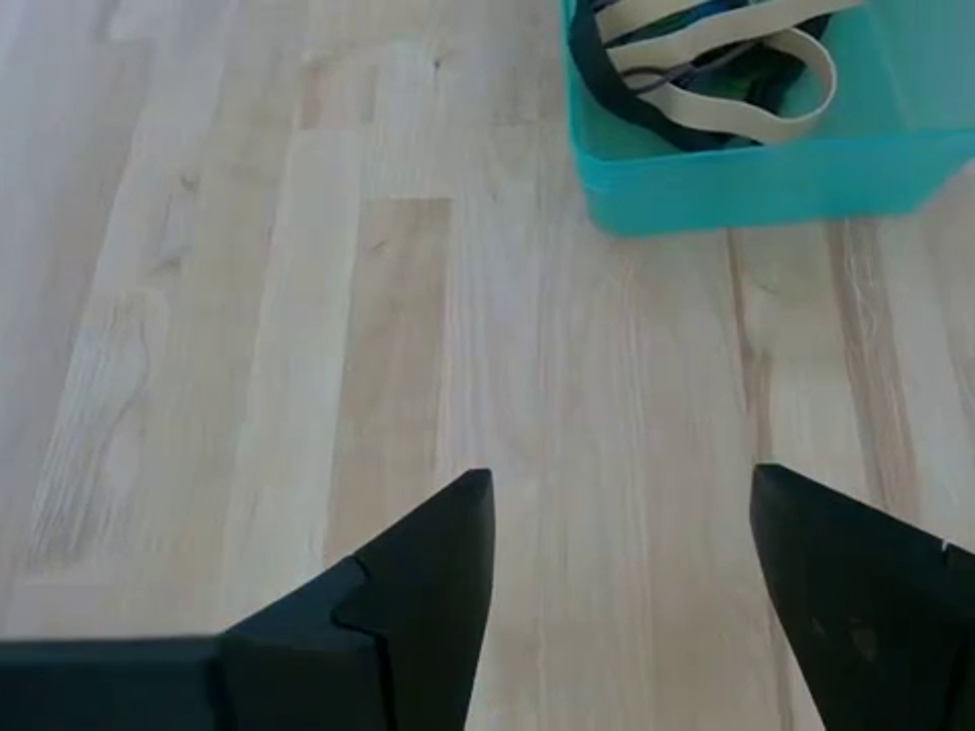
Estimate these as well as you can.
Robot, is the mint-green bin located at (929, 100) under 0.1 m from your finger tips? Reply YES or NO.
NO.
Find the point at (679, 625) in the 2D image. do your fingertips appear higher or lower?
Higher.
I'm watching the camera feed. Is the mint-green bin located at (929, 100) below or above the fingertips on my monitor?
Above.
